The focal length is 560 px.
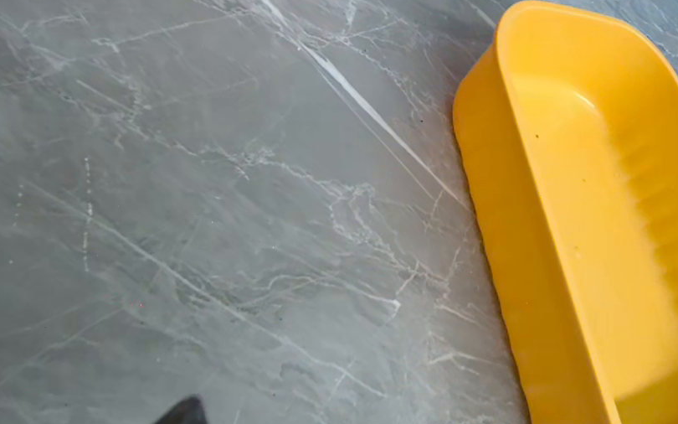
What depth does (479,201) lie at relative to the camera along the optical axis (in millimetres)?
296

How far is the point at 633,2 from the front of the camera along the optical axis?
460mm

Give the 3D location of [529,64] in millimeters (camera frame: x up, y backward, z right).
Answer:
(86, -335, 120)

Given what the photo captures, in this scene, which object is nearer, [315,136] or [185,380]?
[185,380]

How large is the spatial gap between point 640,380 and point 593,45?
193 mm

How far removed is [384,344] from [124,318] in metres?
0.100

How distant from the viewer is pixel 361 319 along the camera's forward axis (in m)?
0.263

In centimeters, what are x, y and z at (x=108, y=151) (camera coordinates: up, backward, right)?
(2.4, -24.7, -8.4)

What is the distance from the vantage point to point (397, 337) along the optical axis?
26.6 centimetres

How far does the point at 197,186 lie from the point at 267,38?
0.265ft

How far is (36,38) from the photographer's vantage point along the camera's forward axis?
0.824 feet

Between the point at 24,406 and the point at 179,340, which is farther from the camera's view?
the point at 179,340

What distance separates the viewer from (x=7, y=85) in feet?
0.794

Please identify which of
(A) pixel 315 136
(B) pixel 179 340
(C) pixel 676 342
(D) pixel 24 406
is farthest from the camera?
(C) pixel 676 342

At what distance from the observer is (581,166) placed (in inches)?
13.81

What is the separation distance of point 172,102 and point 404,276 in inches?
4.92

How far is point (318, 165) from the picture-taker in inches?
11.00

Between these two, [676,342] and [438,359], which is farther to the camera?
[676,342]

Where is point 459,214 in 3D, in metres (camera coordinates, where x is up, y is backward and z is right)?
(-0.001, -0.301, 0.066)

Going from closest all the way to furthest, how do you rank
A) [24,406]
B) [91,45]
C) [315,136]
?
[24,406], [91,45], [315,136]

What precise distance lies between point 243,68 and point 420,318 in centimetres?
13.8

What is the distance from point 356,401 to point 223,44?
0.161 metres

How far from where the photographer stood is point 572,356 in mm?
233
